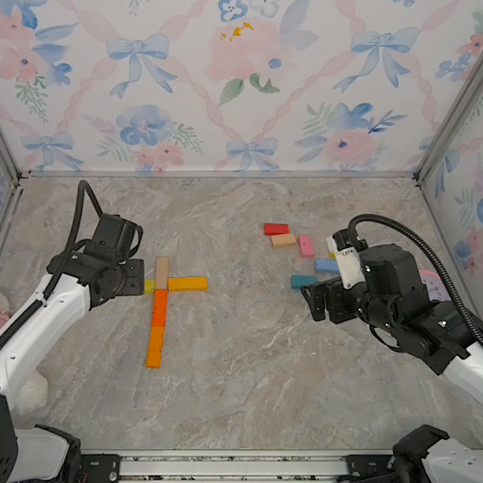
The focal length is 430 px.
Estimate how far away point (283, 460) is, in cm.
78.5
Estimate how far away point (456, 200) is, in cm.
111.3
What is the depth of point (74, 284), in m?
0.559
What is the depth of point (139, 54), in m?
0.987
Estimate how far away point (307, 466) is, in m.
0.782
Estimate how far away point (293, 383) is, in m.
0.863
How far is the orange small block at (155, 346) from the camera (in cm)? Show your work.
Physical size ≈ 8.8 cm
Edge pixels: (155, 325), (155, 368)
Apparent size = 368 - 325 = 43 px
Depth = focal length × physical size / apparent size = 430 × 8.8 / 43 = 88.0 cm
